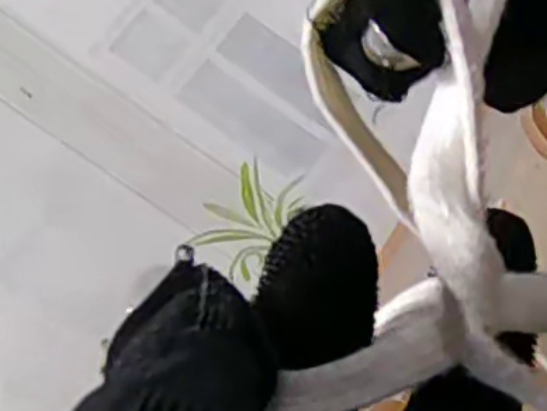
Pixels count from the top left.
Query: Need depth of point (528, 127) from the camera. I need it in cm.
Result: Approx. 52.8 cm.
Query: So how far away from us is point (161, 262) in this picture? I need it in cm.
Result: Approx. 46.3 cm.
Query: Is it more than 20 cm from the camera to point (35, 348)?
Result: Yes.
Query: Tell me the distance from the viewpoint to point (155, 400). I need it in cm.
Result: Approx. 7.5 cm.
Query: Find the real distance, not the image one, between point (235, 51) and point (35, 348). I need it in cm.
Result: Approx. 21.1 cm.
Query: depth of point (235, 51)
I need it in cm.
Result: Approx. 49.6 cm.
